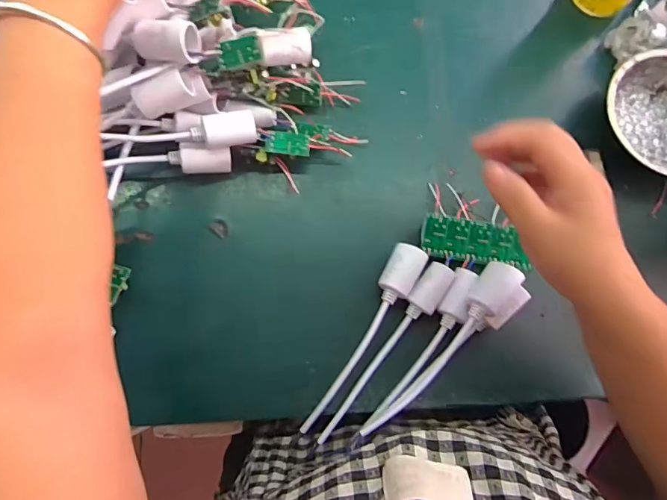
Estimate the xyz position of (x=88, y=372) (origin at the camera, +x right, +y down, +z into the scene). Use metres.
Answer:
(-0.129, 0.065, 0.231)

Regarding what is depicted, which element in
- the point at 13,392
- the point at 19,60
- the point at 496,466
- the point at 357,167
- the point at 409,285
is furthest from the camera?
the point at 357,167

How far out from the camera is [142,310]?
1.309 feet

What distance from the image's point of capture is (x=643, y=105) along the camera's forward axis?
46.1cm

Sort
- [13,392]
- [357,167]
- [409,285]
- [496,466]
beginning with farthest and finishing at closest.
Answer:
[357,167], [409,285], [496,466], [13,392]

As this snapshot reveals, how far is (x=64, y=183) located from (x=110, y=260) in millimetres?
49

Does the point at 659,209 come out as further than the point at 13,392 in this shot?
Yes

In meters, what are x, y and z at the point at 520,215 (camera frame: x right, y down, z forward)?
(0.117, -0.022, 0.278)

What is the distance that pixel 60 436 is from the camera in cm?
20.8

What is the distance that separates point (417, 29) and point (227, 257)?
1.026 feet

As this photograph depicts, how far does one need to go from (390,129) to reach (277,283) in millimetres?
190

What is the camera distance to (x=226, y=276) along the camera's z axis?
416 millimetres

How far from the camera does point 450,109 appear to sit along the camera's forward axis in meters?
0.450

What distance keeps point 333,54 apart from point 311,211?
0.555 ft

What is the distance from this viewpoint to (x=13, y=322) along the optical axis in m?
0.207

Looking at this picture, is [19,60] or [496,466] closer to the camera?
[19,60]

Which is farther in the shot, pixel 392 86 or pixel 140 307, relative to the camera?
pixel 392 86

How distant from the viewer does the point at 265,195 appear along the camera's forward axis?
42.2 centimetres

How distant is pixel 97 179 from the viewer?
0.257 meters

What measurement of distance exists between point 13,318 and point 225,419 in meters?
0.259

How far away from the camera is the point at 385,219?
16.70 inches

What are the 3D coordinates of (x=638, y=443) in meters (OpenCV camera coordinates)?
(0.228, 0.145, 0.333)

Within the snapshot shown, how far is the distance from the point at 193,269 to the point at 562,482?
333mm
